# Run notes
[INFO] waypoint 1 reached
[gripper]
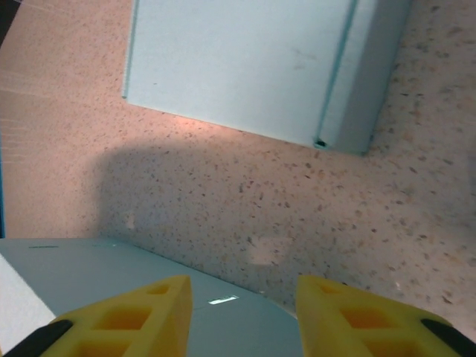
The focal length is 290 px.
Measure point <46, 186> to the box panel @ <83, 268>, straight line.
Just about 323 mm.
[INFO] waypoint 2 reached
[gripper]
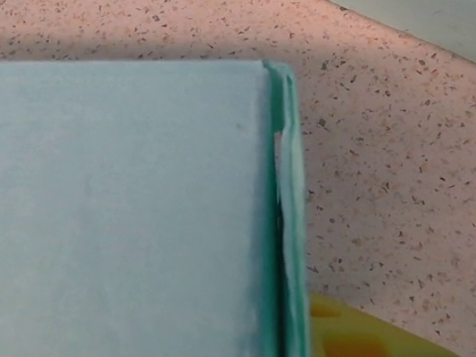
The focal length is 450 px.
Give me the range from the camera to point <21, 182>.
I'd say 63 mm.
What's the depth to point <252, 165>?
I'd estimate 61 mm.
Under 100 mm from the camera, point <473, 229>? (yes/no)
no
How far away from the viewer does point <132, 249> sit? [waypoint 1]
255 mm or so.
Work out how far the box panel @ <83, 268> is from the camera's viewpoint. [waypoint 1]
I'd say 182 mm.
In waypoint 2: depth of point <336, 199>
Roughly 197 mm.
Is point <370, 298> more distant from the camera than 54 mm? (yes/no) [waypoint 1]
yes
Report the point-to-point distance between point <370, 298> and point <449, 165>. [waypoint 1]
It comes to 71 mm.
